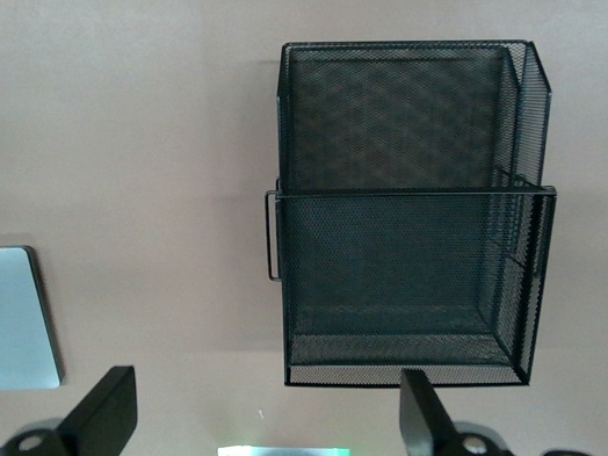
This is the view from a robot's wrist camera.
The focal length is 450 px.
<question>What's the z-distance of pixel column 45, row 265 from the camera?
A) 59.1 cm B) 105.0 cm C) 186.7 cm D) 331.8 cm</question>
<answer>A)</answer>
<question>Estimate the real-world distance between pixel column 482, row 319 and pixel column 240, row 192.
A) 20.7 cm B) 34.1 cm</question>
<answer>B)</answer>
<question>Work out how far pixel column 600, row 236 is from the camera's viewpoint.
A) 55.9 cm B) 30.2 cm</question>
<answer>A)</answer>
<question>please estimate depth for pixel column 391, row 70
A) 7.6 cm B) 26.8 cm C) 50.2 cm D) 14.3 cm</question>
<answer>C)</answer>
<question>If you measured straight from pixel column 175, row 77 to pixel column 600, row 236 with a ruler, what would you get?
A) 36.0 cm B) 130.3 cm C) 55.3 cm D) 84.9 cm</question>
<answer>C)</answer>
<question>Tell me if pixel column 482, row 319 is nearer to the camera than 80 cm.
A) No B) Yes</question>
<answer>B)</answer>
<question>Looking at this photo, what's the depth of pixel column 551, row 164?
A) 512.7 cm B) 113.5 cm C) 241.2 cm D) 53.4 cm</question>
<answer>D)</answer>
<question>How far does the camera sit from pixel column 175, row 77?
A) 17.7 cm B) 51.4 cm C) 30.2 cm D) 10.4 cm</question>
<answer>B)</answer>
